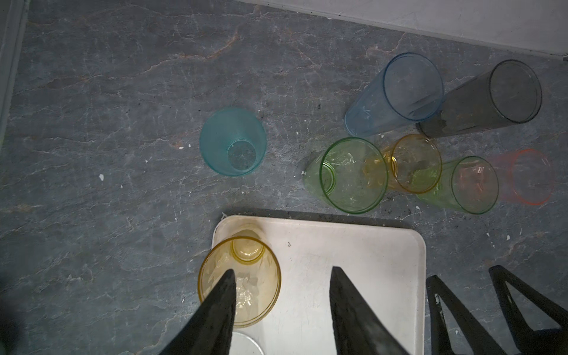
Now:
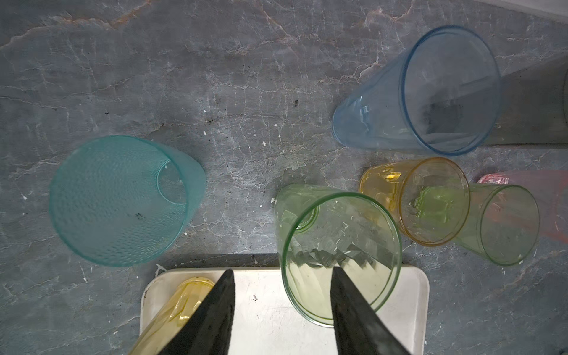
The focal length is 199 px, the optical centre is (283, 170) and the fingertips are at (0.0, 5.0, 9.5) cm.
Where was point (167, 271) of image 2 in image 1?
[229, 217]
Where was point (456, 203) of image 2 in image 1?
[432, 164]
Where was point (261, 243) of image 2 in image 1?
[294, 203]
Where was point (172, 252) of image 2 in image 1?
[233, 204]
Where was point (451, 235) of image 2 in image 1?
[430, 187]
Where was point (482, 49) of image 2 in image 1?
[430, 65]
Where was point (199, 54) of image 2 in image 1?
[257, 75]
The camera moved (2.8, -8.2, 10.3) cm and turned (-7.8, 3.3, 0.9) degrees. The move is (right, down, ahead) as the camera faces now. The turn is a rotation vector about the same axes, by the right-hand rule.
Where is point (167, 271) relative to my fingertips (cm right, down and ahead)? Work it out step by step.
In image 1: (229, 217)
Lens distortion: small
Without the rotation = (229, 217) rotated by (7.8, -3.3, -0.9) degrees = (218, 191)
Parallax in y = 191 - 271 = -80 px
Pixels from centre = 191 - 170 = 21 px
Depth = (focal length × move down - pixels from centre × move ahead) / parallax = (199 × (-8.2) - 21 × 10.3) / (-80) = (-1631.8 - 216.3) / (-80) = -1848.1 / (-80) = 23.1 cm
Right of the camera ≈ -13.5 cm
Down from the camera ≈ 11.0 cm
From the fingertips = (right, down, depth) - fingertips = (-13.5, 11.0, 23.1) - (0.0, 5.0, 9.5) = (-13.5, 6.0, 13.6) cm
Between the fingers? no
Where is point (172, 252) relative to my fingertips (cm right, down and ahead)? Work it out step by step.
In image 1: (233, 204)
Lens distortion: small
Without the rotation = (233, 204) rotated by (7.8, -3.3, -0.9) degrees = (222, 178)
Parallax in y = 178 - 252 = -74 px
Pixels from centre = 178 - 170 = 8 px
Depth = (focal length × move down - pixels from centre × move ahead) / parallax = (199 × (-8.2) - 8 × 10.3) / (-74) = (-1631.8 - 82.4) / (-74) = -1714.2 / (-74) = 23.2 cm
Right of the camera ≈ -12.9 cm
Down from the camera ≈ 8.9 cm
From the fingertips = (right, down, depth) - fingertips = (-12.9, 8.9, 23.2) - (0.0, 5.0, 9.5) = (-12.9, 3.9, 13.7) cm
Between the fingers? no
